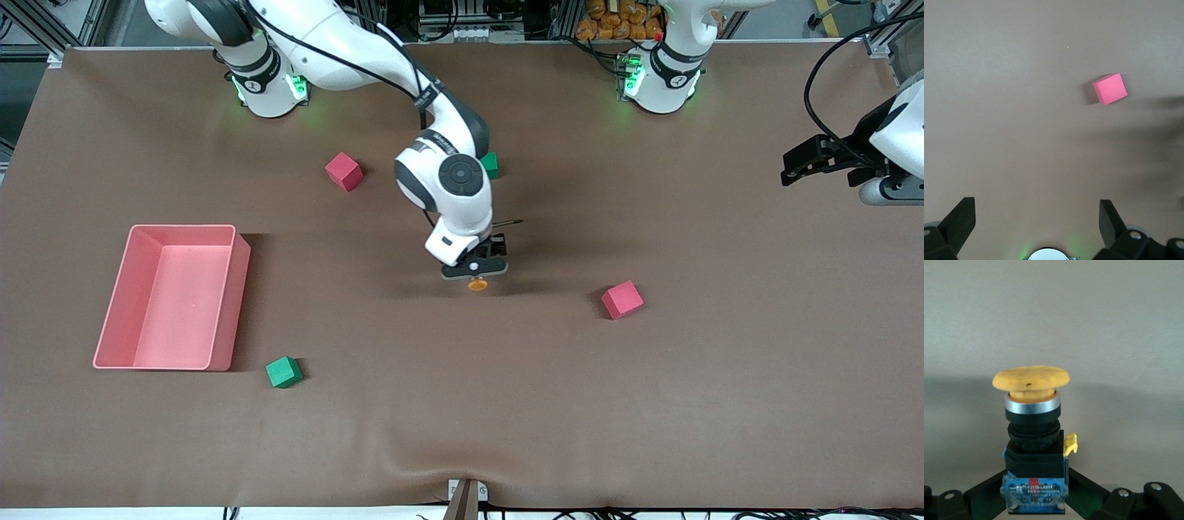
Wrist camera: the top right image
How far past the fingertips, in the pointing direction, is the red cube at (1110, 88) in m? Approximately 0.365 metres
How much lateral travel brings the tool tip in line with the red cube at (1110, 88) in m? 0.155 metres to the right
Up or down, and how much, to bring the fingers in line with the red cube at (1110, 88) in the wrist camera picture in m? 0.134 metres up
